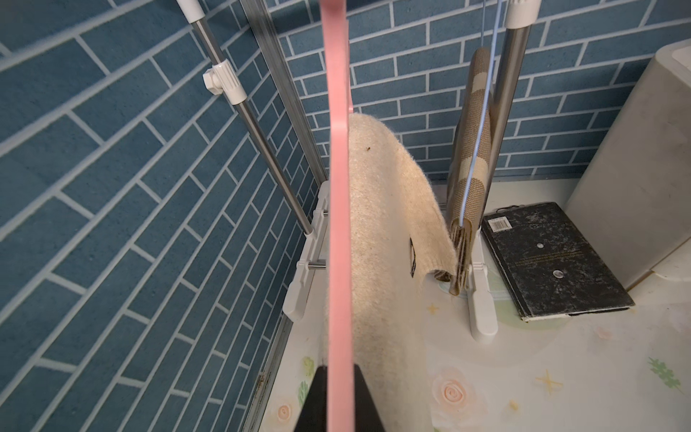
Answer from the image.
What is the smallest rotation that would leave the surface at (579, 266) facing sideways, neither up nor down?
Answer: 88 degrees
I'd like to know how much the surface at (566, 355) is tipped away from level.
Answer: 0 degrees
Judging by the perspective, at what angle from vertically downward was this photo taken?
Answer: 44 degrees
